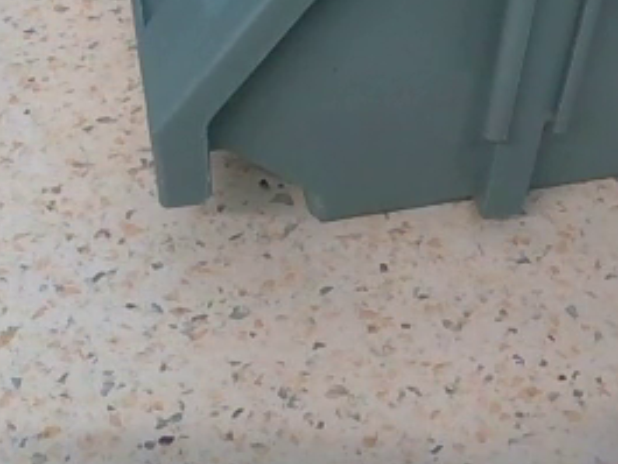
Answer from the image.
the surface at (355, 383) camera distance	0.19 m
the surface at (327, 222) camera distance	0.22 m
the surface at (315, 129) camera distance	0.19 m
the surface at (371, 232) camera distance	0.22 m
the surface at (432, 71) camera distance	0.19 m
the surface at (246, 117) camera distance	0.19 m
